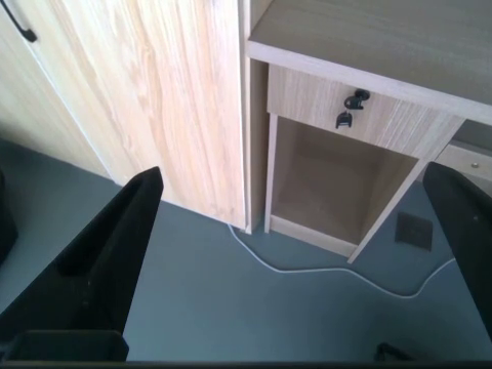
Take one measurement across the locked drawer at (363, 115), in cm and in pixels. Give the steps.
Physical size ≈ 28.2 cm
Edges: (269, 89), (448, 140)
Size in the image = √((448 - 269)² + (140 - 89)²) = 186 px
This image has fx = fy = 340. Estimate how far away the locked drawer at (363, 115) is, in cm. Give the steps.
Distance = focal length · physical size / size in the image = 340 · 28.2 / 186 = 51.5 cm
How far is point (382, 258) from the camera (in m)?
1.039
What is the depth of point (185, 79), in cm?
54.8
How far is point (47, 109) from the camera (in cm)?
77.5
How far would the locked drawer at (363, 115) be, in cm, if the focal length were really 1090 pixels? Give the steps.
Distance = focal length · physical size / size in the image = 1090 · 28.2 / 186 = 165.3 cm
